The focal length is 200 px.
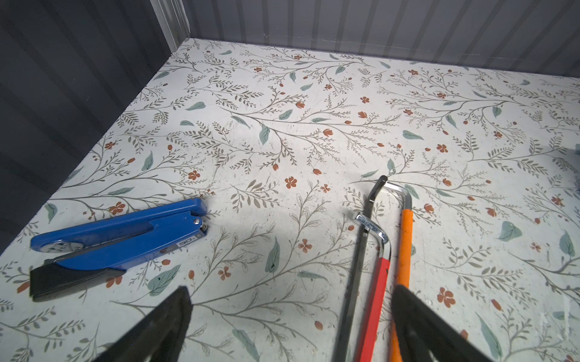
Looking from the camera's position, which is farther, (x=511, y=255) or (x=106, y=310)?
(x=511, y=255)

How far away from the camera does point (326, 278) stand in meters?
0.208

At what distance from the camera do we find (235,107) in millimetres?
345

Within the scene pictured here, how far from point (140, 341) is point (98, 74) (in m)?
0.439

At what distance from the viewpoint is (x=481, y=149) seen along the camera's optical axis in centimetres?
30.8

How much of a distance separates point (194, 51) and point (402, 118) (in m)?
0.435

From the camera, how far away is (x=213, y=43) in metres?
0.456

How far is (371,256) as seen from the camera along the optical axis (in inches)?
8.69

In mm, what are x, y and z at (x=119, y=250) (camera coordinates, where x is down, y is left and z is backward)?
(62, 161, -191)

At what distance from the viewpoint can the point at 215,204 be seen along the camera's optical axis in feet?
0.816

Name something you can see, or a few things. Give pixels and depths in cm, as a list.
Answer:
- hex keys [379,292]: 19.4 cm

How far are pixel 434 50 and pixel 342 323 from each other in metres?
0.555

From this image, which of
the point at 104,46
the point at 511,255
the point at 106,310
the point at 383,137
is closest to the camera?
the point at 106,310

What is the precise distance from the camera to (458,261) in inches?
8.66

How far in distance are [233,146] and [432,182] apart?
10.97 inches

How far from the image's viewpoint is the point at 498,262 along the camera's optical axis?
8.67 inches

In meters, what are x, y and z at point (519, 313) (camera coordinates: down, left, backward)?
(0.119, -0.220, -0.195)

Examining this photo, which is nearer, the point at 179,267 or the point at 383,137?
the point at 179,267
